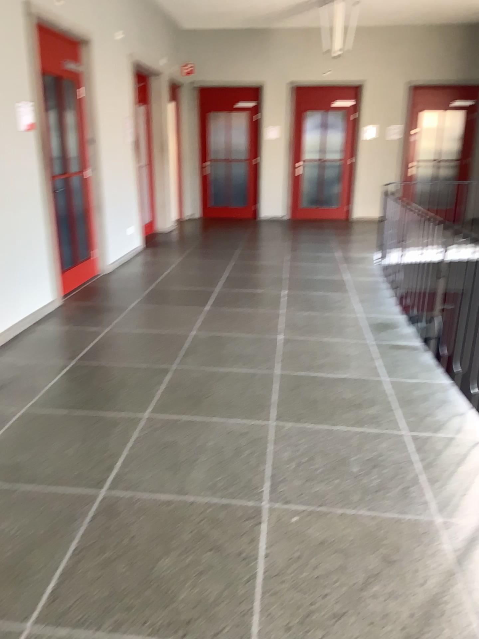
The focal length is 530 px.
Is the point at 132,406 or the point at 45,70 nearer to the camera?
the point at 132,406

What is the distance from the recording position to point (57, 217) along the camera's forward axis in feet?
16.1

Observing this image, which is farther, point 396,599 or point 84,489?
point 84,489

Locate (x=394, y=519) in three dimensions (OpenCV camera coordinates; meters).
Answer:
(0.62, 0.81, 2.15)

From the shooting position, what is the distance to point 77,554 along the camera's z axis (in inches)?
75.9

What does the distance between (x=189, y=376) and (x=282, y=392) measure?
0.61 meters

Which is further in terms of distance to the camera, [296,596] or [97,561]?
[97,561]

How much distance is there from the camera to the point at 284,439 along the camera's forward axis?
8.91 ft

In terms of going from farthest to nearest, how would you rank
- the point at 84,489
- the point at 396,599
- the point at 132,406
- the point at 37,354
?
1. the point at 37,354
2. the point at 132,406
3. the point at 84,489
4. the point at 396,599

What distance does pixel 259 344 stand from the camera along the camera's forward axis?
399 cm

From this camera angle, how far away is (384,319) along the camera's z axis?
15.1ft

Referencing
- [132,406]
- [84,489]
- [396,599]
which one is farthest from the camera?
[132,406]

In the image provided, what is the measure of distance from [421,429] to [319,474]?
74 cm

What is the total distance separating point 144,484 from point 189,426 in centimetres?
53

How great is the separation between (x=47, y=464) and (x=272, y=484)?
104cm

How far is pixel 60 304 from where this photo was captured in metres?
4.78

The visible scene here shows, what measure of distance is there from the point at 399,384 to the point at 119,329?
217 cm

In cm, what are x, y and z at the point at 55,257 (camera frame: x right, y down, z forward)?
(-168, -55, 483)

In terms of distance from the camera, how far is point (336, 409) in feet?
9.96

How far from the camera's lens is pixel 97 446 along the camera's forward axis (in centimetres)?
262

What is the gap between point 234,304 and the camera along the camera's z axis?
4.88m

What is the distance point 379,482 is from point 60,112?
4342 millimetres

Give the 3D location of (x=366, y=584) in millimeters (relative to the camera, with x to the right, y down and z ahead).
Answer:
(431, 909, 1820)
